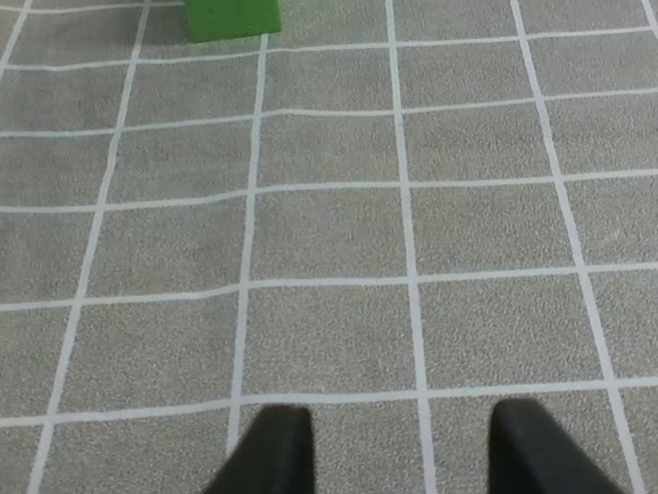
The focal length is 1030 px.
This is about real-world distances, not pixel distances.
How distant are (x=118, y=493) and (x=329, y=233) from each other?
99 millimetres

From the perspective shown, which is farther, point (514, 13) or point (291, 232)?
point (514, 13)

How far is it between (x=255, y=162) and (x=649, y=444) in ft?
0.499

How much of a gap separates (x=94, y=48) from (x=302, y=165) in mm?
110

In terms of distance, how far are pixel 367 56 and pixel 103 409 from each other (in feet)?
0.551

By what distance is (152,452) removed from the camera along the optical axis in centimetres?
25.8

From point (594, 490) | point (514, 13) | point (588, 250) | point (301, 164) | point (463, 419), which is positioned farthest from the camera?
point (514, 13)

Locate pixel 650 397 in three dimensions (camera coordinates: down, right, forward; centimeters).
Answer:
(3.8, 8.0, 25.7)

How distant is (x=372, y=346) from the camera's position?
0.906ft

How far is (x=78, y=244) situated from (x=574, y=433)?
156mm

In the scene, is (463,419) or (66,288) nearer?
(463,419)

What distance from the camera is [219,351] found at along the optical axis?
0.915 ft

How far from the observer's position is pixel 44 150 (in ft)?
1.138

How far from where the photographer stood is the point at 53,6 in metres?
0.413

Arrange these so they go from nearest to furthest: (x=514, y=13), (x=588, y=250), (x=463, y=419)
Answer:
1. (x=463, y=419)
2. (x=588, y=250)
3. (x=514, y=13)

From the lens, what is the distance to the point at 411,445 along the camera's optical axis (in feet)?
0.830

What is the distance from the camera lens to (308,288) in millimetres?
292

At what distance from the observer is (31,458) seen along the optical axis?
0.260m

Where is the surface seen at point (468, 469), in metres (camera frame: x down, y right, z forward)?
(0.053, 0.033, 0.247)

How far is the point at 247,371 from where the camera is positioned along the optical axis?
0.895 feet

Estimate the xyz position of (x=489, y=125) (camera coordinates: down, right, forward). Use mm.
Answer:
(-40, 53, 339)

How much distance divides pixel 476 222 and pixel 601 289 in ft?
0.141

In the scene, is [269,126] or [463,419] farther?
[269,126]
